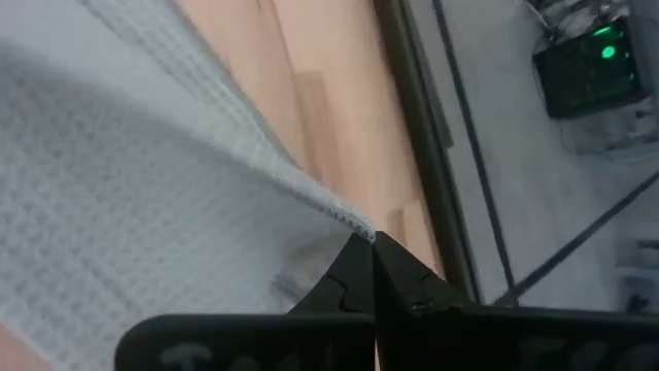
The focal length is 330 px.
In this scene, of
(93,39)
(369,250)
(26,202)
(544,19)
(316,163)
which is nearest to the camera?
(369,250)

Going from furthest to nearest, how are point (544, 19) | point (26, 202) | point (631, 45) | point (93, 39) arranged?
point (544, 19)
point (631, 45)
point (93, 39)
point (26, 202)

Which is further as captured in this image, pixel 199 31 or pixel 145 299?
pixel 199 31

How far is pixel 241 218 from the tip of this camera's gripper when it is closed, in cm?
9.4

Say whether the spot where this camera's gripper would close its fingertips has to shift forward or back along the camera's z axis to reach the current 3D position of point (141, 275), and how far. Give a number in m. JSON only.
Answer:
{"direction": "forward", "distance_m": 0.053}

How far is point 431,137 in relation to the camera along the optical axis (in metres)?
0.280

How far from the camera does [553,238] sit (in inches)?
82.97

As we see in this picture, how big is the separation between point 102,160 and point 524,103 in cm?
244.5

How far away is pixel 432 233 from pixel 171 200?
0.211 metres

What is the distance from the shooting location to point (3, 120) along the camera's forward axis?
0.142 meters

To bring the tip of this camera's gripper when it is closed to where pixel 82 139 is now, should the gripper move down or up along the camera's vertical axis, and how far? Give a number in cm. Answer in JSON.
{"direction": "up", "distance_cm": 4.1}

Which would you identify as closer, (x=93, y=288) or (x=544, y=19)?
(x=93, y=288)

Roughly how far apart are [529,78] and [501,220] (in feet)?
3.401

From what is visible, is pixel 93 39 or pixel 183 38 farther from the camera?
pixel 183 38

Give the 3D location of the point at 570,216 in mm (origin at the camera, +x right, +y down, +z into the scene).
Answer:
(1643, 203, 2265)

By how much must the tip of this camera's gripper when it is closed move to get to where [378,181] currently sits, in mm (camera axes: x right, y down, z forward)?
(27, -23, 154)

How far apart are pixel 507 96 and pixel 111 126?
2.273 m

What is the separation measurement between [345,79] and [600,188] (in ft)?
10.253

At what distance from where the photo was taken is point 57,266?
0.146m

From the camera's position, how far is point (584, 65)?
6.757ft

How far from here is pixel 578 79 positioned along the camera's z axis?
2098 mm

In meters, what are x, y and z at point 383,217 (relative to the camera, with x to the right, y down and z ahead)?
(0.041, 0.024, 0.262)

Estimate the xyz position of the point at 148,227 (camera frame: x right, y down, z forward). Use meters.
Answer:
(-0.092, 0.020, 0.167)

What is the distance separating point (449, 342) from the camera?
0.154 feet

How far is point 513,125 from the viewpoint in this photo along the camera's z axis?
2025 mm

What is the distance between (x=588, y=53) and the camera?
203.0 centimetres

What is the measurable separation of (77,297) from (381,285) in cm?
14.4
